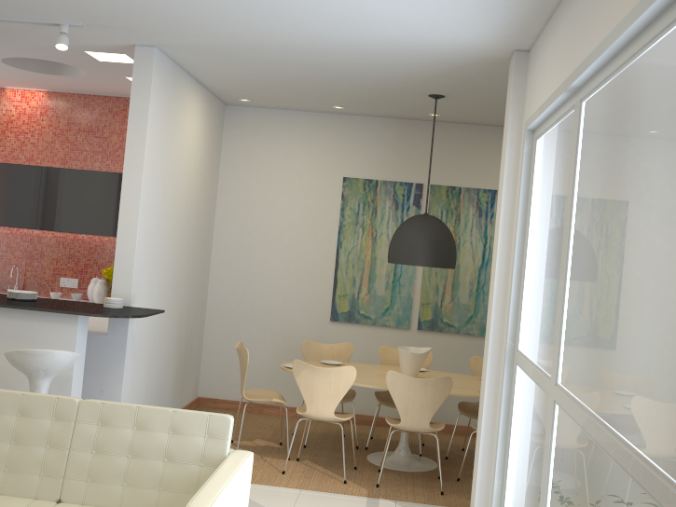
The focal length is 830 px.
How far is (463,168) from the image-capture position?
848cm

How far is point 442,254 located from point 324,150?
7.32 feet

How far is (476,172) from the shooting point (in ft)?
27.8

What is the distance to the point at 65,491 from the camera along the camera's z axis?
404cm

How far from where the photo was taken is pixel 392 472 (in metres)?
6.83

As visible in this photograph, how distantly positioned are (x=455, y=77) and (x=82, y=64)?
329 cm

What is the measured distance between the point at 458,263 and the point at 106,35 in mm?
4182

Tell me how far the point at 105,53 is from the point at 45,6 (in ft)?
4.46

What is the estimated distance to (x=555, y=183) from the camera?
4359mm

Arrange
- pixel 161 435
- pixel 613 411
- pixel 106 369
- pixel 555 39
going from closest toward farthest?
pixel 613 411
pixel 161 435
pixel 555 39
pixel 106 369

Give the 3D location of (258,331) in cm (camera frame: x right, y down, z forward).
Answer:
(-83, 81, 866)

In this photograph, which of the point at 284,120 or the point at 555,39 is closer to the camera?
the point at 555,39

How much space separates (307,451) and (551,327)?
3680 millimetres

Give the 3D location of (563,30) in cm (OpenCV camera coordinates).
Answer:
(113, -112, 412)

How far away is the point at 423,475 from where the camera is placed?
683 cm

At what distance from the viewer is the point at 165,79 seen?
21.4ft

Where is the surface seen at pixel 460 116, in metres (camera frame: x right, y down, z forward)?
(1.21, -1.36, 8.16)

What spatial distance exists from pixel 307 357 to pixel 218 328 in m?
1.33

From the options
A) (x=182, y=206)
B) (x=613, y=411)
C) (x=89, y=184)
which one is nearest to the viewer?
(x=613, y=411)

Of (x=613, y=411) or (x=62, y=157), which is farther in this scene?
(x=62, y=157)

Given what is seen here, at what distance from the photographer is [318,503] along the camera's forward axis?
583 centimetres

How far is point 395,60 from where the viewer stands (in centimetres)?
597

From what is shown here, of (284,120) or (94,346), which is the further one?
(284,120)
